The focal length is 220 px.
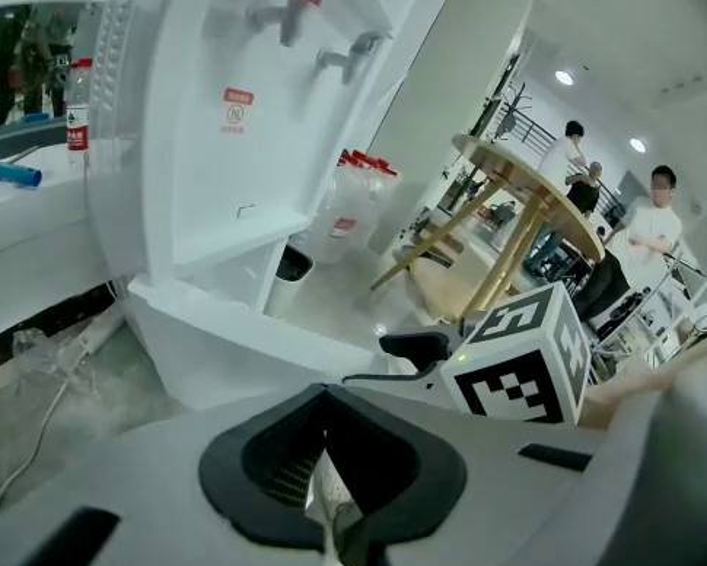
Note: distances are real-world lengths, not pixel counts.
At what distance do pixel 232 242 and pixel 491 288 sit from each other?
2.235ft

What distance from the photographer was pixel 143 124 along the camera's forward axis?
0.261 ft

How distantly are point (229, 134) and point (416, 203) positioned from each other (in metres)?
1.208

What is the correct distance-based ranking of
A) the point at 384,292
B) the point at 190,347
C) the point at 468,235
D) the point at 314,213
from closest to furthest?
the point at 190,347 < the point at 314,213 < the point at 384,292 < the point at 468,235

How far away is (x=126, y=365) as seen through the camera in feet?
1.152

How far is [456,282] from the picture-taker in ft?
3.108

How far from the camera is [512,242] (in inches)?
22.18

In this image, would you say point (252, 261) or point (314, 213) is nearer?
point (314, 213)

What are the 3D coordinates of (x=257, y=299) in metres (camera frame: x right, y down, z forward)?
(-0.240, 0.044, 0.517)

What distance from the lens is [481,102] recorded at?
0.874 m

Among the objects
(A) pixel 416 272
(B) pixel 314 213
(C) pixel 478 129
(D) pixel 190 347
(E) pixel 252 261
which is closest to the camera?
(D) pixel 190 347

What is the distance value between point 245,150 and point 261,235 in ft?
0.375

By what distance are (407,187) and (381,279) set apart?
0.574m

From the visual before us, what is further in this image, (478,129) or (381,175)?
(478,129)

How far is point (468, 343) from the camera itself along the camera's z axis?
13.6 centimetres

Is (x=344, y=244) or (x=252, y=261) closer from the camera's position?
(x=252, y=261)

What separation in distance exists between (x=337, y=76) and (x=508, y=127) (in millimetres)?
2769

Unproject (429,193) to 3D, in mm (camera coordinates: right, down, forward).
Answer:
(457, -524, 1234)

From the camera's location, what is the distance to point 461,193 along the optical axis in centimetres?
245.6

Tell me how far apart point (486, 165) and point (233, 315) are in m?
0.835

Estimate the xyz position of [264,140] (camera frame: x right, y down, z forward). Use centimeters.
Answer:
(-9.9, -16.5, 21.2)

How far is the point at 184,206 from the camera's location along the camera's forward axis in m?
0.173

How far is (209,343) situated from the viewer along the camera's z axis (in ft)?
0.617
